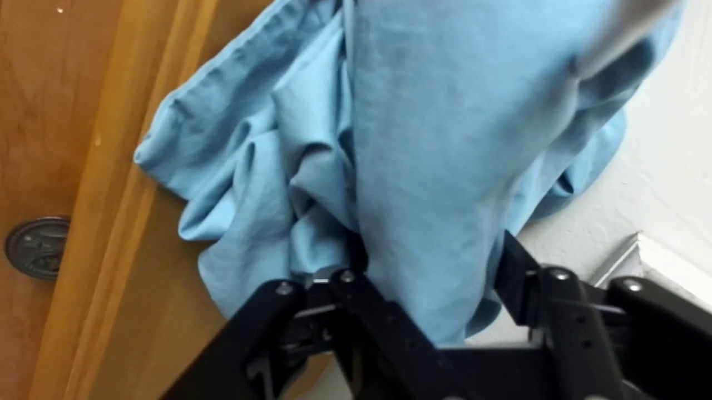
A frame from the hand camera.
Say which is more distant from the camera: the point at (403,373) or the point at (276,83).
(a) the point at (403,373) (b) the point at (276,83)

(b)

If I'm looking through this camera, how far away is the point at (233,184)?
(a) 0.309 meters (b) 0.031 meters (c) 0.066 meters (d) 0.143 meters

(d)

Can you tell if the point at (113,330) is closer to the camera than the point at (217,99)?
(a) No (b) Yes

(a)

Estimate the distance between the camera and the point at (400,215).
(a) 0.473 meters (b) 0.944 meters (c) 0.119 meters (d) 0.237 meters

(c)

what is distance between the point at (400,215) and the point at (113,330)
(a) 0.246 meters (b) 0.134 meters

(b)

What's the camera depth reading for the point at (440,223)?
(a) 0.116 meters (b) 0.174 meters (c) 0.260 meters

(a)

